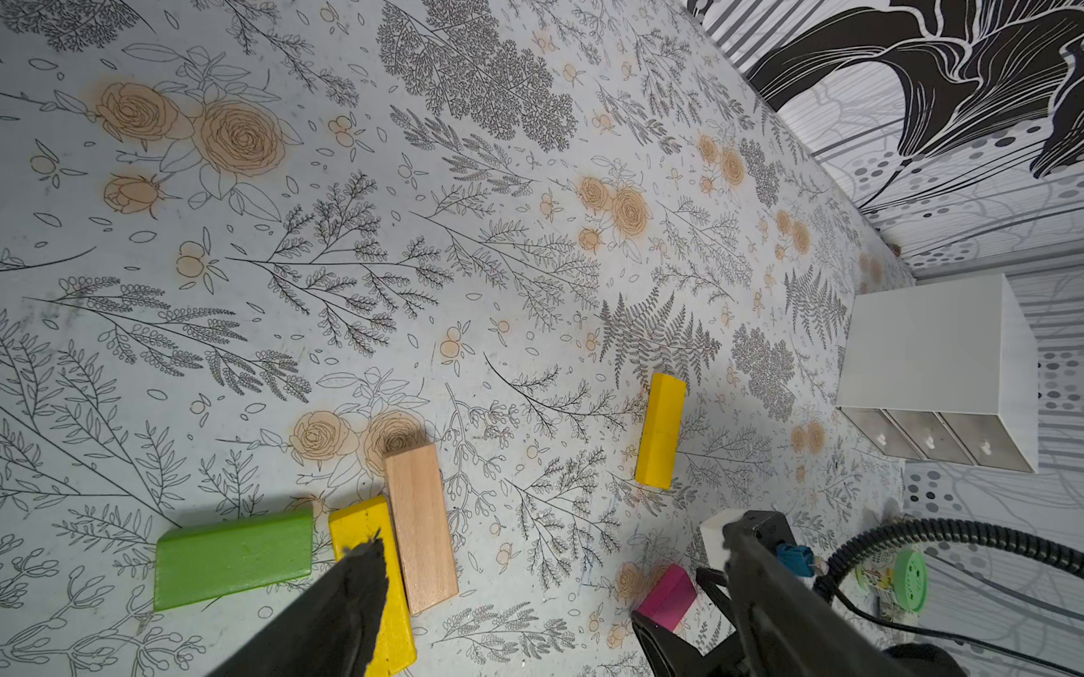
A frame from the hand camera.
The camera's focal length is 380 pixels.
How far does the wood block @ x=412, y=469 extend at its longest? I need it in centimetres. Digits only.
9
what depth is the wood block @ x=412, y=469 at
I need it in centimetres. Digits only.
23
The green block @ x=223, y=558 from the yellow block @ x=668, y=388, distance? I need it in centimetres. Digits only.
31
